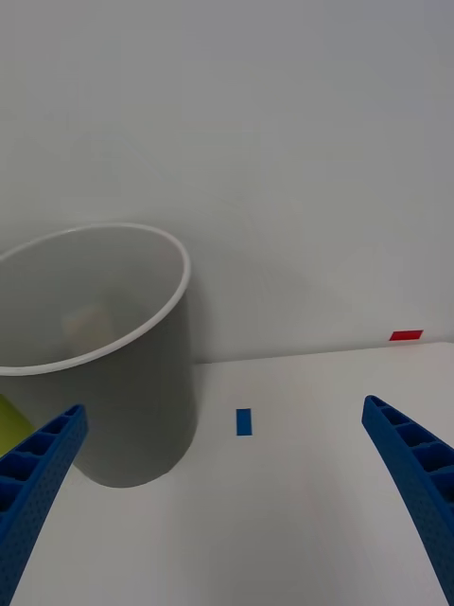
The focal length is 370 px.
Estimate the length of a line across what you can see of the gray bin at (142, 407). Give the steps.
True size ≈ 27.9 cm
Opposite edges: (91, 226), (101, 484)
Size in the image = √((101 - 91)² + (484 - 226)²) = 258 px
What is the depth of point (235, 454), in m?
0.428
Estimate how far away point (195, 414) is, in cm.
44.7
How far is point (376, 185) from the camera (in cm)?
38.6
